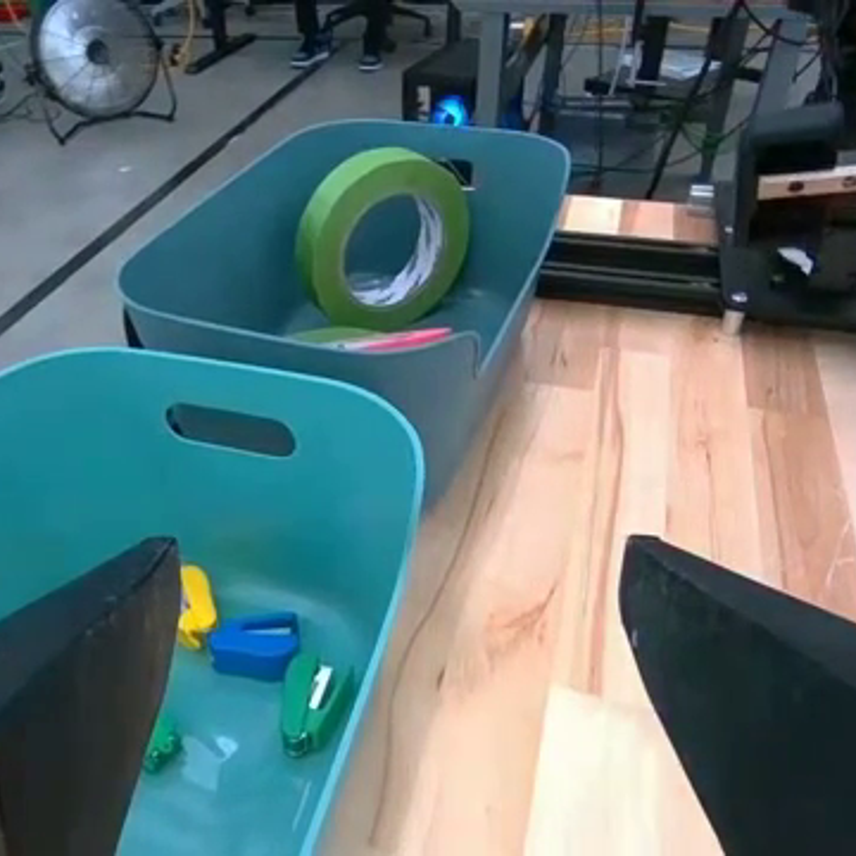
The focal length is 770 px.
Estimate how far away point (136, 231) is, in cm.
261.2
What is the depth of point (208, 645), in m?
0.340
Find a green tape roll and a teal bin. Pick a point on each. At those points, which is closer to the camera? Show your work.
Green tape roll: at (386, 174), depth ~ 46.9 cm
Teal bin: at (53, 474), depth ~ 34.2 cm
Compare the depths: 34.2 < 46.9
Closer: teal bin
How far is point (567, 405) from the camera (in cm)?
46.6
